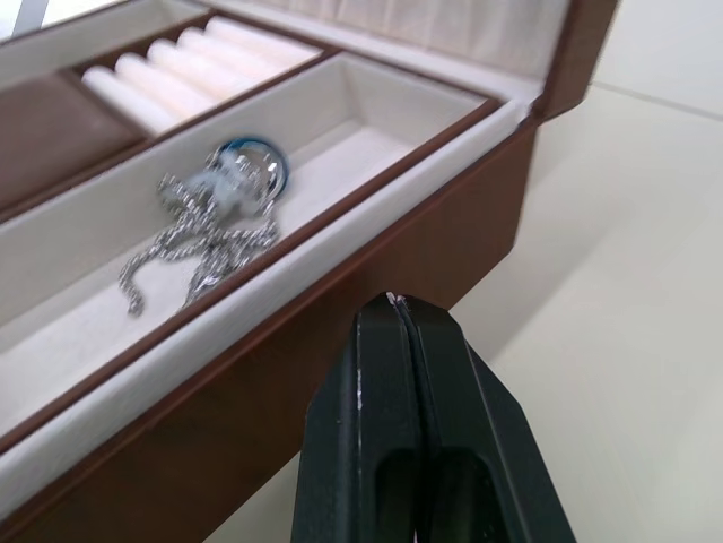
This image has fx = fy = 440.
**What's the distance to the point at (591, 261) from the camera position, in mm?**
151 mm

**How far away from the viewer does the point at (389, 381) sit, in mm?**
63 mm

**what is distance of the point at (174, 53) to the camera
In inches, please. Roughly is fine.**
8 in

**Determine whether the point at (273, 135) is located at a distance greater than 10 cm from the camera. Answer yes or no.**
Yes

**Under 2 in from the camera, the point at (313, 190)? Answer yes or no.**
No

